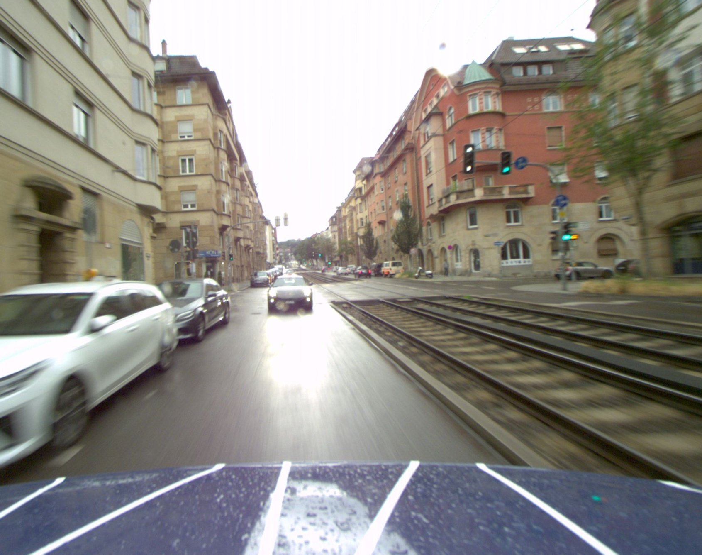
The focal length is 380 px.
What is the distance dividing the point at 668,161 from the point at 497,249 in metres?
18.2

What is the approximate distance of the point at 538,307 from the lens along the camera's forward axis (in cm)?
1375

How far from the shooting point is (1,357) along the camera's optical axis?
3051 millimetres

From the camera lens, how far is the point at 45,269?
9.47 meters

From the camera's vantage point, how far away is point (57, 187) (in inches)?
360

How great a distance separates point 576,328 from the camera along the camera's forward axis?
1028 centimetres

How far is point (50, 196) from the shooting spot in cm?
877

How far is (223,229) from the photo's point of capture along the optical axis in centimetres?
3636

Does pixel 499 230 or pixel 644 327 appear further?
pixel 499 230

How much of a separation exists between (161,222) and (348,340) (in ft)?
93.6

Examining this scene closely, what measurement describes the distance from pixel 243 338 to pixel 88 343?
5.70m

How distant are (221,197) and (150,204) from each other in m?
19.8

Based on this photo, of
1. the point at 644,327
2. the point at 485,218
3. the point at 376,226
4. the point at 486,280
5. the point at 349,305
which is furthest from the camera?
the point at 376,226

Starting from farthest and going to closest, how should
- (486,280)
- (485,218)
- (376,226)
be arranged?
1. (376,226)
2. (485,218)
3. (486,280)

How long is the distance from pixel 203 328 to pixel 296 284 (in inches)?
341

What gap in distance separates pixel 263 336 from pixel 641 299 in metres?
12.7

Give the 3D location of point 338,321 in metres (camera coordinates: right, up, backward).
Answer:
(-0.48, -1.40, -12.00)

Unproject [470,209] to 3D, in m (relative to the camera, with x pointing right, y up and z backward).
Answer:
(10.64, 6.35, -37.27)

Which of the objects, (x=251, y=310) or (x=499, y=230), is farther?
(x=499, y=230)

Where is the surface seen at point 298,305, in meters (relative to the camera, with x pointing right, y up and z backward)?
(-2.03, -1.04, -13.91)

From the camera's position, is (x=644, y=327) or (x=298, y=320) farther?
(x=298, y=320)

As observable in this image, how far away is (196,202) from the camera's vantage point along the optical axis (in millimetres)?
32415

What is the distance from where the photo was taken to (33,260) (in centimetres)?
829
